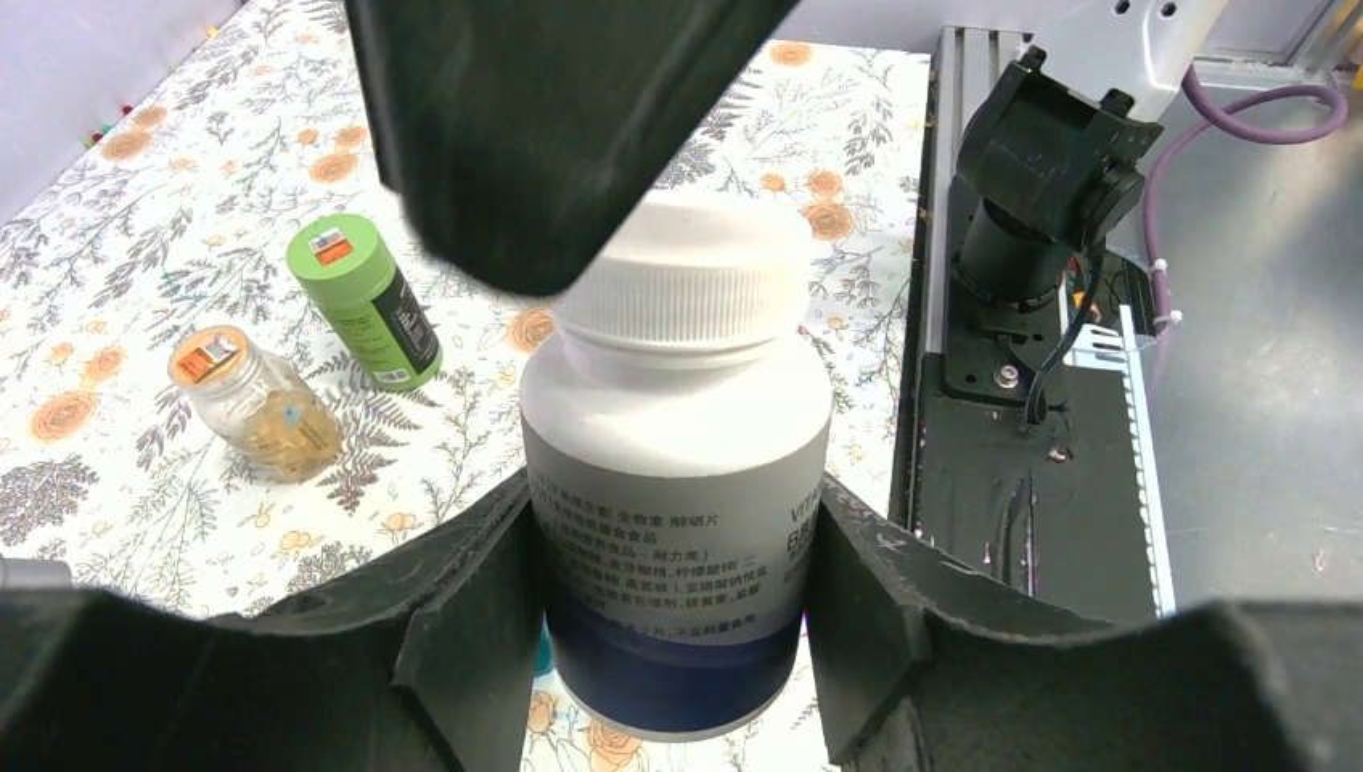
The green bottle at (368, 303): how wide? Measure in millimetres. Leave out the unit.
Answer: 50
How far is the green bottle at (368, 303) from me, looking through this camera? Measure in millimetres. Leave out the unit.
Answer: 377
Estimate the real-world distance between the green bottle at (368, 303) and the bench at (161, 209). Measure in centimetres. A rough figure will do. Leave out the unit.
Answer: 32
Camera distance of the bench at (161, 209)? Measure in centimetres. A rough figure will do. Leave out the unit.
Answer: 55
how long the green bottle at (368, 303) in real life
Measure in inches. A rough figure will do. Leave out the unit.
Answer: 5
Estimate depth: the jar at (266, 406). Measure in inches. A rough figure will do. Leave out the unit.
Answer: 14
